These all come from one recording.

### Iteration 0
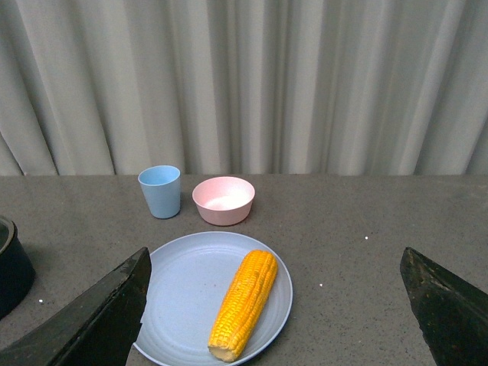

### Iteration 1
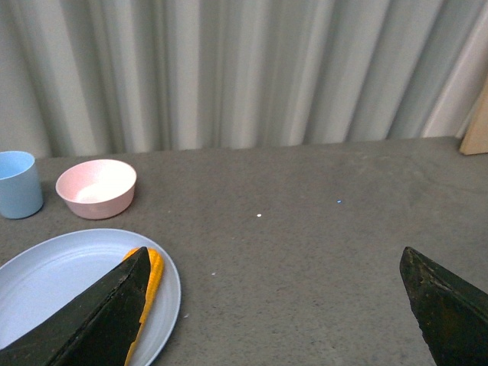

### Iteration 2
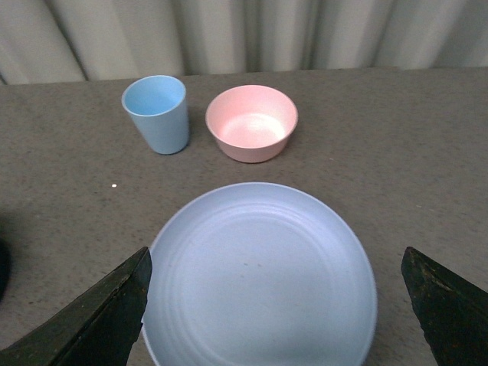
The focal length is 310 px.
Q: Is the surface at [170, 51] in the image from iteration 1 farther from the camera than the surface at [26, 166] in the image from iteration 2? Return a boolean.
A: true
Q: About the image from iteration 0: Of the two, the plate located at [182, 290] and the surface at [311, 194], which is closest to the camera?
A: the plate located at [182, 290]
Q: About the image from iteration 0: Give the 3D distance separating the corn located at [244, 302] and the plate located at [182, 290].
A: 111 mm
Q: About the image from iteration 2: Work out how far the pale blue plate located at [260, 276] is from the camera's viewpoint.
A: 309 mm
